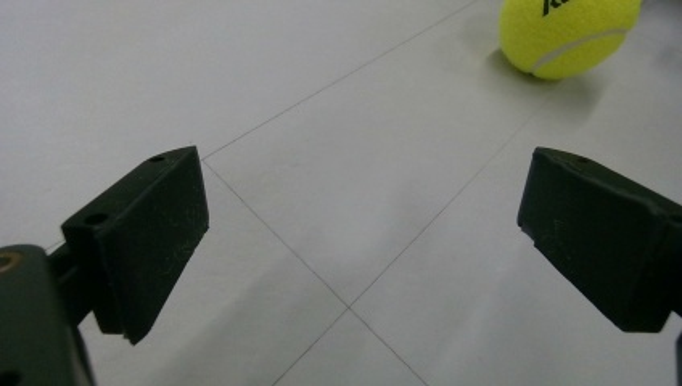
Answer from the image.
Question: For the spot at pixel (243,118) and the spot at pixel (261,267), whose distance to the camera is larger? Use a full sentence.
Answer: Comparing the spot at pixel (243,118) with the spot at pixel (261,267), the object at greater depth is the spot at pixel (243,118).

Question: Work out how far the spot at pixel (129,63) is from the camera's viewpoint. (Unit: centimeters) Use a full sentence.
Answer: The camera depth at the spot at pixel (129,63) is 19.0 cm.

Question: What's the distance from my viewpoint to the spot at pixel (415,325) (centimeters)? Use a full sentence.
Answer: The spot at pixel (415,325) appears at a camera distance of 12.2 cm.

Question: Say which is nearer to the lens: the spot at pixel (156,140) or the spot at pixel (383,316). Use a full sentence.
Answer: Of the spot at pixel (156,140) and the spot at pixel (383,316), the camera is closer to the spot at pixel (383,316).

